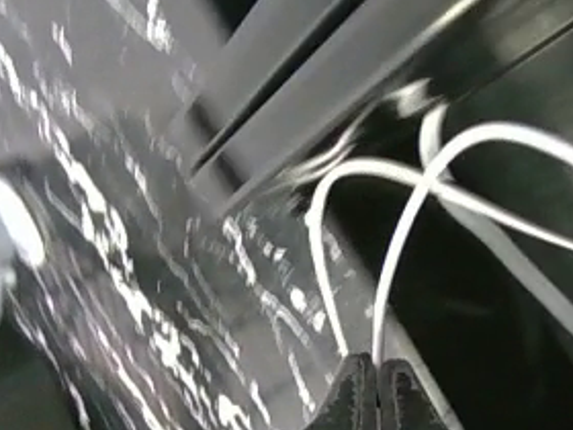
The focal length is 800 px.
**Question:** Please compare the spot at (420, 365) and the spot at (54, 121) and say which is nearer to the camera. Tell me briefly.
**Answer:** The spot at (420, 365) is closer.

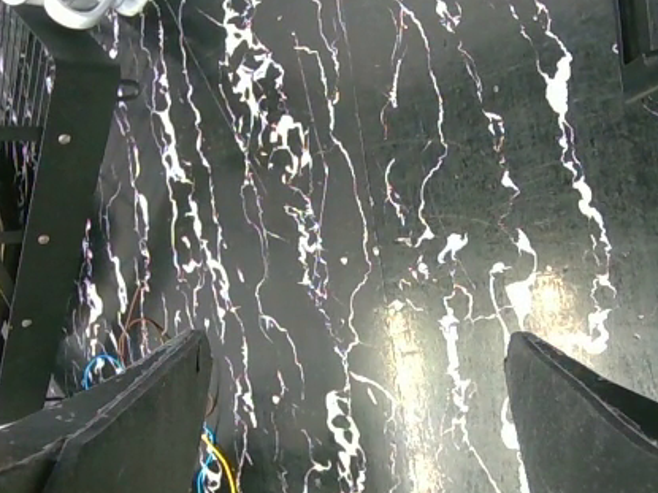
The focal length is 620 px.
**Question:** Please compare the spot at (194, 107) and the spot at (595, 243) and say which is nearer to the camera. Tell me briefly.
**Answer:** The spot at (595, 243) is closer.

